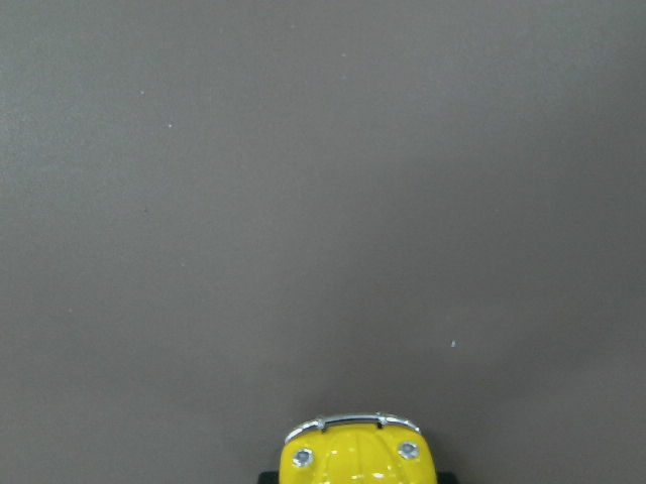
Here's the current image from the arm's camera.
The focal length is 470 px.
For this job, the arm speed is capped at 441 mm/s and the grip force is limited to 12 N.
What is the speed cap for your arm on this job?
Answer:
My arm speed is capped at 441 mm/s.
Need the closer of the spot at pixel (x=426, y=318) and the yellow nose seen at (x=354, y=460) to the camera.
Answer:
the yellow nose seen at (x=354, y=460)
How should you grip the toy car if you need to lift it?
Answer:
I should hold it gently by the sides of its body and avoid pulling on the bumper.
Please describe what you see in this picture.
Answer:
I see the front of a yellow toy car with a silver bumper and headlights, partly cut off at the bottom edge of a plain dark grey surface.
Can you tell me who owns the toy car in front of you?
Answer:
I can't tell from the photo.
